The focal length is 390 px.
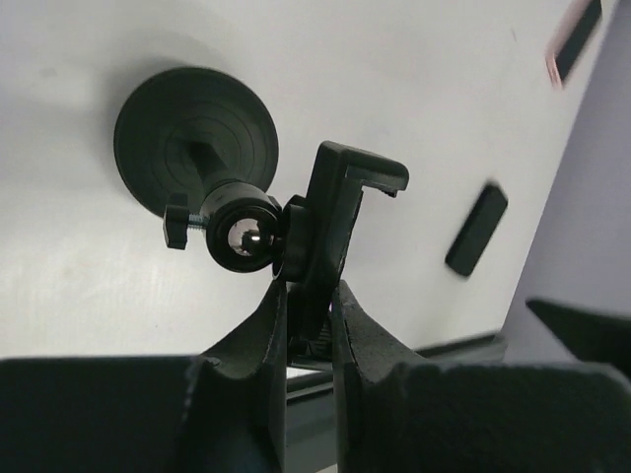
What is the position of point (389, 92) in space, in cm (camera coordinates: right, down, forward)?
(7.8, -16.3, 41.6)

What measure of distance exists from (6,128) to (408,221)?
41.2 cm

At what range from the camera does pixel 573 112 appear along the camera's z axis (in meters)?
0.70

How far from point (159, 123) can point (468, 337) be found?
655 millimetres

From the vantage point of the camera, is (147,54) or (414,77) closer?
(147,54)

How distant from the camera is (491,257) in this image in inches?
26.58

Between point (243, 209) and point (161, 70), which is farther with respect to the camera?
point (161, 70)

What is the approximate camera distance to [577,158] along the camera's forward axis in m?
0.75

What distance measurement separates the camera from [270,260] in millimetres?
140

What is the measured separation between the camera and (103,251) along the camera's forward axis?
29.1 cm

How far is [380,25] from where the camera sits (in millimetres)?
381

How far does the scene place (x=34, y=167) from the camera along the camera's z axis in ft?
0.82

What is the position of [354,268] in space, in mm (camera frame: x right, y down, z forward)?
(44, 31, 468)

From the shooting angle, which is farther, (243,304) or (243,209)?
(243,304)

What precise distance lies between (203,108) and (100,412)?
27.2 cm

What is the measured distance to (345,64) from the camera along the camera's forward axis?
0.37 metres

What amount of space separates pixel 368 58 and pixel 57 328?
0.36m

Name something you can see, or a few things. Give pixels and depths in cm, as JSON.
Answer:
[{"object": "clamp", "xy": [330, 212], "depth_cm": 12.7}]
